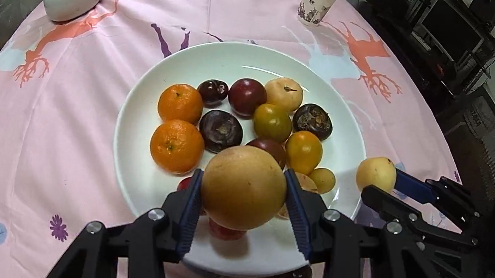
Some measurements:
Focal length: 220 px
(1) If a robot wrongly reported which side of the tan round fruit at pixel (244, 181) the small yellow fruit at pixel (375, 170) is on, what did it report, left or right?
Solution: Left
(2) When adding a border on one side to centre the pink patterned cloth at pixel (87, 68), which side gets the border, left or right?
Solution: Left
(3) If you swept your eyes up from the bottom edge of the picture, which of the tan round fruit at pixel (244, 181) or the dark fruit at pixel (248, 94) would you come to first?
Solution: The tan round fruit
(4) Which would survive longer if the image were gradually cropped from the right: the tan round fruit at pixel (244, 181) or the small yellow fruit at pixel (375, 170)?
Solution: The tan round fruit
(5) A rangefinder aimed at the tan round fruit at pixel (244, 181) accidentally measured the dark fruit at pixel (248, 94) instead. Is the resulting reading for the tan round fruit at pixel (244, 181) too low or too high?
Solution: Too high
